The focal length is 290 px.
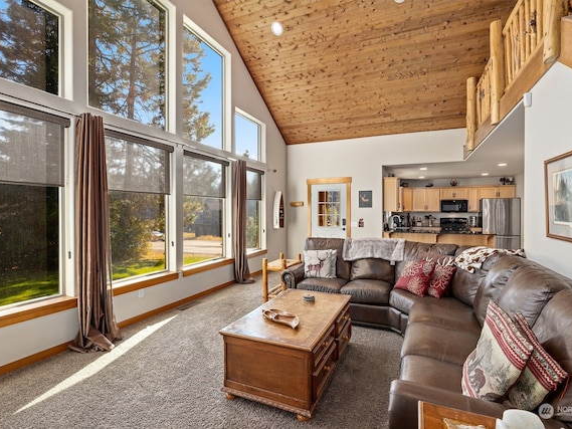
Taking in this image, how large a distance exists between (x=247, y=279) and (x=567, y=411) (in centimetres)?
490

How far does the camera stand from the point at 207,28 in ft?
16.1

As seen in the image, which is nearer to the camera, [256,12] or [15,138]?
[15,138]

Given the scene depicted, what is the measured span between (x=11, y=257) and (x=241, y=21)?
4874mm

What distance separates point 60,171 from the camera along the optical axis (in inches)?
117

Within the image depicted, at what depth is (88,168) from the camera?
9.88ft

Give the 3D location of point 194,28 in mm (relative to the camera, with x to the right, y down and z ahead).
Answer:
(-1477, -3014, 4752)

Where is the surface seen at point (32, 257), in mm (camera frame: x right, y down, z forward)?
(-2437, 416, 2858)

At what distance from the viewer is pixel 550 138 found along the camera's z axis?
2.24 m

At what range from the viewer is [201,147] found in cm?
478

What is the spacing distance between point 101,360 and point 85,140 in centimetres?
216

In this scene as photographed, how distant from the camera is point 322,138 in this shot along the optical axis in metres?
7.19

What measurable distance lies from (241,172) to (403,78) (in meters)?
3.47

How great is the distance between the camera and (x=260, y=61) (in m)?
5.79

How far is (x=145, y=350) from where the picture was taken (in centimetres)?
292

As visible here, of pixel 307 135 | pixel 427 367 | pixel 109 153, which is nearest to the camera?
pixel 427 367

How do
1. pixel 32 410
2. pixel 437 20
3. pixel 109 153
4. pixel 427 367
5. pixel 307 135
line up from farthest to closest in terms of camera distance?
1. pixel 307 135
2. pixel 437 20
3. pixel 109 153
4. pixel 32 410
5. pixel 427 367

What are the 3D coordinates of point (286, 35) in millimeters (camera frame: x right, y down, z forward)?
(5, -3176, 5172)

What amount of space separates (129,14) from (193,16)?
3.68ft

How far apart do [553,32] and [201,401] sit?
359cm

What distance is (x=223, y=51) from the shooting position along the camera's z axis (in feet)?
17.7

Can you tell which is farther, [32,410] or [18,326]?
[18,326]

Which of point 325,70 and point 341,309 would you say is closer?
point 341,309
